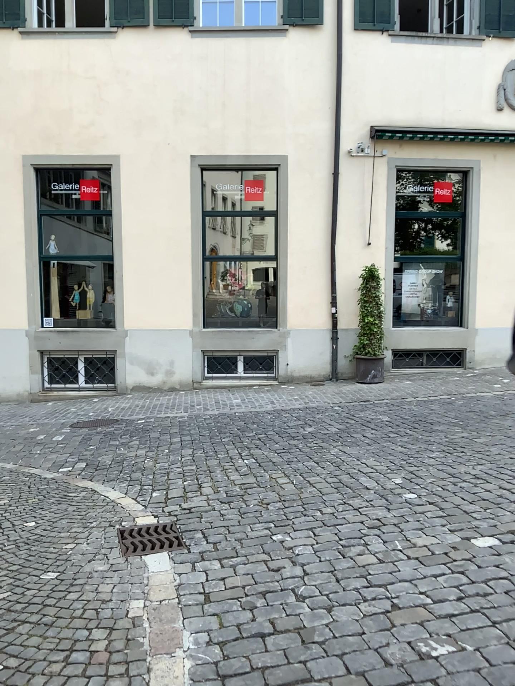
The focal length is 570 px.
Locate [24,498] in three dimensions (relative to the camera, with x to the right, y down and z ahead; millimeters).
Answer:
(-1864, 1253, 4539)

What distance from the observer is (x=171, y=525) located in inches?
153

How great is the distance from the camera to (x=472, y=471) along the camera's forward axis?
4594 millimetres

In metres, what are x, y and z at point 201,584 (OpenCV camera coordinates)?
(-0.30, 1.28, 3.01)

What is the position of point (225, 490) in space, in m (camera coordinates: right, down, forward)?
(-0.27, 1.21, 4.62)

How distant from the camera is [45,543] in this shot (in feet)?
11.9

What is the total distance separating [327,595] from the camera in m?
2.81

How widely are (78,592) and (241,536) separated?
3.52 ft

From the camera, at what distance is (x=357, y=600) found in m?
2.74

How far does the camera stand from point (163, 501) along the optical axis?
442 cm

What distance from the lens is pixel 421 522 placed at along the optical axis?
365cm

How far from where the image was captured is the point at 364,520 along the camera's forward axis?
12.4 feet

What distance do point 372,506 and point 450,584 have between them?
1.21 m

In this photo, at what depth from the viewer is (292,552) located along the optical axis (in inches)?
132
